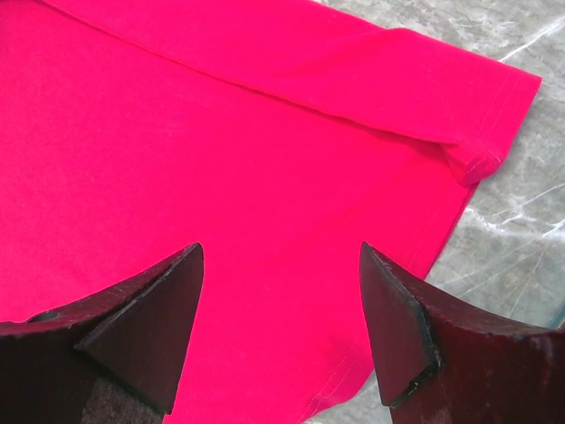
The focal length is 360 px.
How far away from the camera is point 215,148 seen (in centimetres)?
28.0

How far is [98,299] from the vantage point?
0.090m

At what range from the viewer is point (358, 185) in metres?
0.259

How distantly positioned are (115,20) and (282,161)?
0.612 feet

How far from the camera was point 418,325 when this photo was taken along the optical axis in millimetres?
77

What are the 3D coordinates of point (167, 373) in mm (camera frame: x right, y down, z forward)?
(-35, 49, 109)

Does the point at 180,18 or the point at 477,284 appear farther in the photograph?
the point at 180,18

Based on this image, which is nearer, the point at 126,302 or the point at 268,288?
the point at 126,302

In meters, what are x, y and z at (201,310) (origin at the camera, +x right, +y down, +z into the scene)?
(-0.062, 0.075, 0.274)

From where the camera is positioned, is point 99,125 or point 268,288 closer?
point 268,288

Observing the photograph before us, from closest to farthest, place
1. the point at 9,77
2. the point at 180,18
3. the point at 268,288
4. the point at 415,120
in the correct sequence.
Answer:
the point at 415,120 < the point at 268,288 < the point at 180,18 < the point at 9,77

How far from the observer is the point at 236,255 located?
272 millimetres

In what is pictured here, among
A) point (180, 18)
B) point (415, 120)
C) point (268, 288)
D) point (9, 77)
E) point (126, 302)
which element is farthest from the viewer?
point (9, 77)

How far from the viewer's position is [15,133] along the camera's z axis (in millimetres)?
313

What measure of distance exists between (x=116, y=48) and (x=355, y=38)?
197 mm

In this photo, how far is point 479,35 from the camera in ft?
0.831

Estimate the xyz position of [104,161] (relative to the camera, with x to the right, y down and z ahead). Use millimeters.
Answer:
(-147, -42, 297)

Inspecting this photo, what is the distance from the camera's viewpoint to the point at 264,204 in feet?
0.887

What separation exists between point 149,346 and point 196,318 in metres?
0.186

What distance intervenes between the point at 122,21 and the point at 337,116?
197 mm

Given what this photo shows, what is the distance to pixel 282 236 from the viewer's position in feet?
0.874

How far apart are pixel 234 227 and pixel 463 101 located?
0.184 meters

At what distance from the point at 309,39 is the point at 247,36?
0.049m
